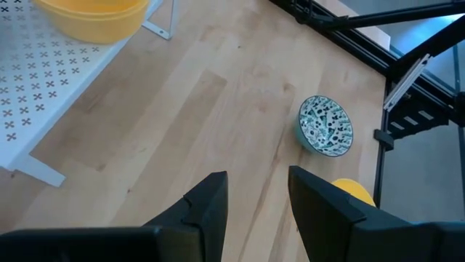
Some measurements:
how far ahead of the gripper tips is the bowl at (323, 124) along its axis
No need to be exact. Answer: About 36 cm.
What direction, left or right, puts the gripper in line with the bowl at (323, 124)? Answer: Right.
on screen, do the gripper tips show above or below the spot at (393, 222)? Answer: Above.
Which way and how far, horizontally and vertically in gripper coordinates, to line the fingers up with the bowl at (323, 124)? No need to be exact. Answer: Right 17 cm; down 9 cm.
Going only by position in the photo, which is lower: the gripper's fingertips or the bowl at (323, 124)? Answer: The gripper's fingertips.
